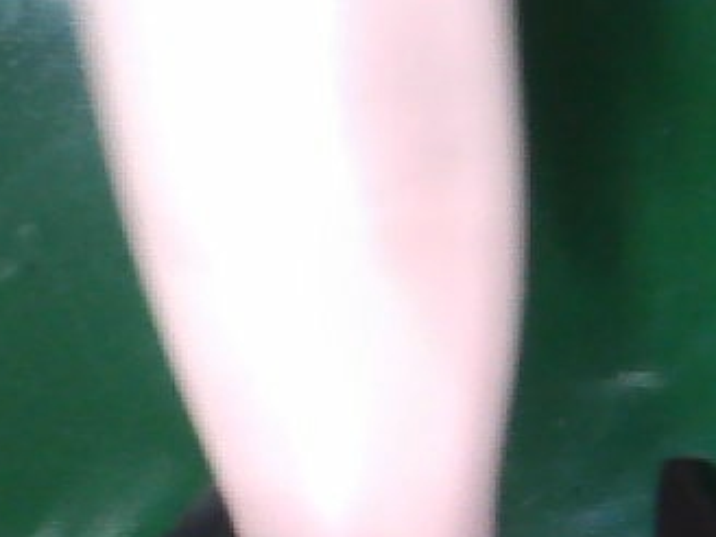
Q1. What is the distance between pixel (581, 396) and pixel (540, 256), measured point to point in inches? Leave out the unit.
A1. 0.9

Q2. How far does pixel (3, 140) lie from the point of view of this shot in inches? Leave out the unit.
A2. 6.5

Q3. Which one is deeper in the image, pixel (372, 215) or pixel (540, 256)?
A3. pixel (540, 256)

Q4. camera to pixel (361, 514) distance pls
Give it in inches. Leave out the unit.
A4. 4.1

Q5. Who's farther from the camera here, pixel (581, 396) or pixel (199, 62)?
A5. pixel (581, 396)

